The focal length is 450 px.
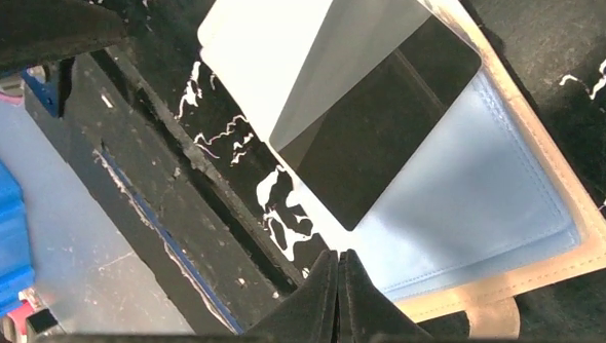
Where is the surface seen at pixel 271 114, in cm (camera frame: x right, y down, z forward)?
(-1.3, -2.4, 19.0)

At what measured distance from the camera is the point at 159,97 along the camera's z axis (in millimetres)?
259

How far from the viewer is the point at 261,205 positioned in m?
0.232

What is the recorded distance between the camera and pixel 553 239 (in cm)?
13.0

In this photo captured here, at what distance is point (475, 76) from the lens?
13.0 cm

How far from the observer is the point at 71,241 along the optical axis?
0.463 m

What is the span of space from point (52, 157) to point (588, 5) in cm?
41.5

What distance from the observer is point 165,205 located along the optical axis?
0.999 ft

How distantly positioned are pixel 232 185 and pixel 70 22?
0.102 m

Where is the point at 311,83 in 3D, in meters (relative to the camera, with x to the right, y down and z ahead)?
(0.004, -0.033, 0.171)

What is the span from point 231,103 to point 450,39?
0.117 meters

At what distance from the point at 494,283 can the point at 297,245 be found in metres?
0.102

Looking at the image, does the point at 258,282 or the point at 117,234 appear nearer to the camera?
the point at 258,282

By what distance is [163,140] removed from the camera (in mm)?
283

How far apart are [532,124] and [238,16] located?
12.2cm

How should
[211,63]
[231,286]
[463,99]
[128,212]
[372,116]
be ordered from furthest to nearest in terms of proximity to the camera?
[128,212] > [231,286] > [211,63] > [372,116] > [463,99]

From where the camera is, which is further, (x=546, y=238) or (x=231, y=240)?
(x=231, y=240)

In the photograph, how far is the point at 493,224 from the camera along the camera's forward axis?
0.467ft

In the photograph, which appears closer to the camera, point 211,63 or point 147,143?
point 211,63

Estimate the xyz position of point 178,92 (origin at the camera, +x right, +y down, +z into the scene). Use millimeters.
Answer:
(-65, -41, 245)

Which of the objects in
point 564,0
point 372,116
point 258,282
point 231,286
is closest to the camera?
point 564,0

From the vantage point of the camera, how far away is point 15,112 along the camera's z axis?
42.3 centimetres

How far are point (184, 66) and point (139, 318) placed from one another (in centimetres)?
27.8
